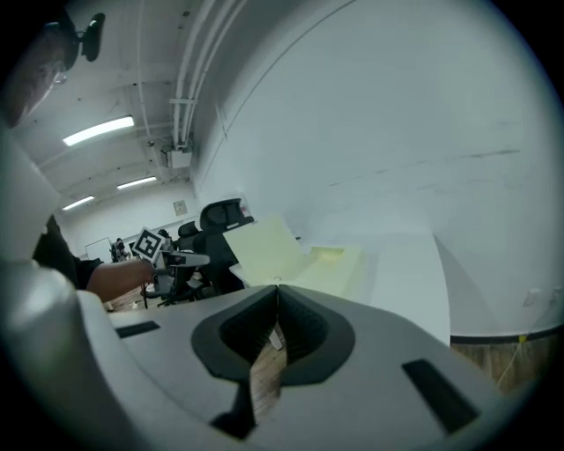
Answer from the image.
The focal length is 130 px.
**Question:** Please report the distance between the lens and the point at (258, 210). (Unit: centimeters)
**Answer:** The depth is 151.1 centimeters.

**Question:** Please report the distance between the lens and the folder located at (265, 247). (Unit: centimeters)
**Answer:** The depth is 55.0 centimeters.

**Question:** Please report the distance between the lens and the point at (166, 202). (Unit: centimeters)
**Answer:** The depth is 417.5 centimeters.

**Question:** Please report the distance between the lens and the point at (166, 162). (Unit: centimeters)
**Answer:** The depth is 282.4 centimeters.

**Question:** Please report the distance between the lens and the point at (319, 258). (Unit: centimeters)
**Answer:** The depth is 56.3 centimeters.

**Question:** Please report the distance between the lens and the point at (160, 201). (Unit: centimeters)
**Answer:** The depth is 402.1 centimeters.

